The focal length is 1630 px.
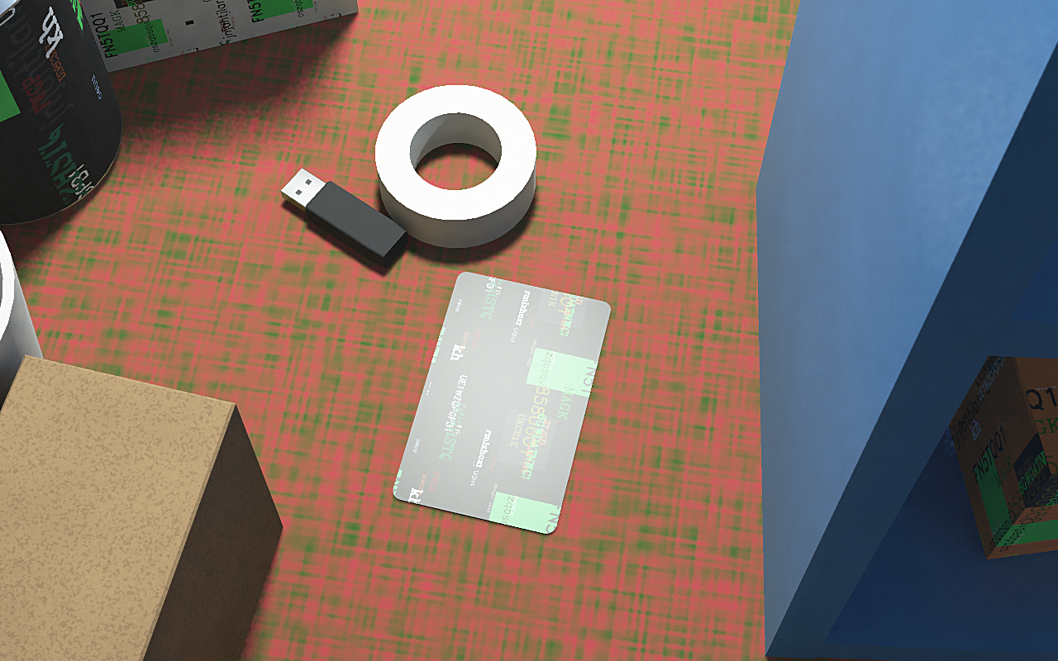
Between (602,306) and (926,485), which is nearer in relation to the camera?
(926,485)

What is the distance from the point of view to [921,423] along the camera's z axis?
1.117 feet

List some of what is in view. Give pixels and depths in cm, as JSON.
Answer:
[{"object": "plug", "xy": [346, 217], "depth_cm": 56.0}]

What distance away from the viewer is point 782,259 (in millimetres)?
499

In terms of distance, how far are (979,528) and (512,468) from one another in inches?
5.80

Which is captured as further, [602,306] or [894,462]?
[602,306]

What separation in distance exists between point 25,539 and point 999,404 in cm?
27.1

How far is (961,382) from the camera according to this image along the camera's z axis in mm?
322

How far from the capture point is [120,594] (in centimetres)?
40.8

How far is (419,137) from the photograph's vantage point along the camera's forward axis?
570mm

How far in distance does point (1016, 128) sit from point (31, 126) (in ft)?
1.200

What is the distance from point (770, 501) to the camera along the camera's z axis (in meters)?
0.502

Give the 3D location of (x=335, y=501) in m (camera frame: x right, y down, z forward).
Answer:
(-0.062, 0.055, 0.523)

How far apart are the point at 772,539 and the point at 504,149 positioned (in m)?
0.165

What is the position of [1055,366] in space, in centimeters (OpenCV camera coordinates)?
(14.7, 1.0, 45.3)

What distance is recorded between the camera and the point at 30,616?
0.406 metres

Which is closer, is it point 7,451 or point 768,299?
point 7,451

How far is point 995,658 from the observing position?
1.616ft
